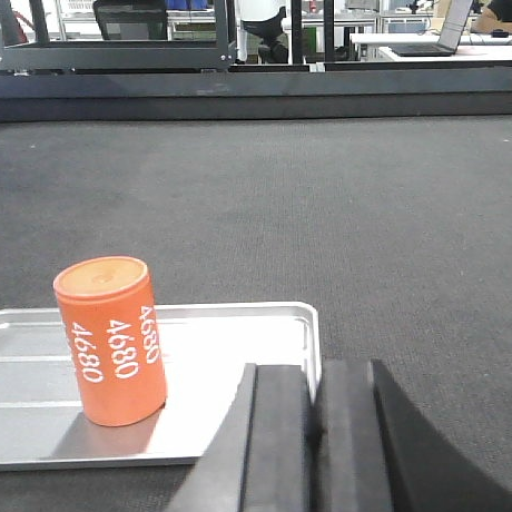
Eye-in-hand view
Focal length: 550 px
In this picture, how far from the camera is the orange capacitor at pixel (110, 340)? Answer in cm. approximately 27.4 centimeters
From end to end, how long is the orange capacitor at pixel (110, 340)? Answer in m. approximately 0.091 meters
